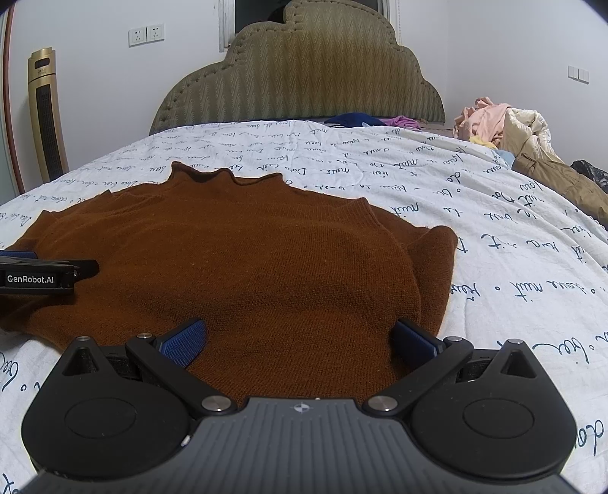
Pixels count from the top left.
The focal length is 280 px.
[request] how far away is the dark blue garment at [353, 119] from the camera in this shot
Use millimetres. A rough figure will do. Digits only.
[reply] 1154
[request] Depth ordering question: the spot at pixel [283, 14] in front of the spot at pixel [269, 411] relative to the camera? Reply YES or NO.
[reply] NO
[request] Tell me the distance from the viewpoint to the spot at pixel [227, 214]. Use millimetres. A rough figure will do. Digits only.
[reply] 263
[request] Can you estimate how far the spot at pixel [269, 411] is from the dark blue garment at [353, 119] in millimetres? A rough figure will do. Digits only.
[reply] 1294
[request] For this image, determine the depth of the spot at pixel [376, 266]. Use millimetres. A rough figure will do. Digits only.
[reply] 168
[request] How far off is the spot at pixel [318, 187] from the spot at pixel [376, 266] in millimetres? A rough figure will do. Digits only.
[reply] 211
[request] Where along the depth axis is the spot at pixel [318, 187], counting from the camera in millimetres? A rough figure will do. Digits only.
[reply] 356
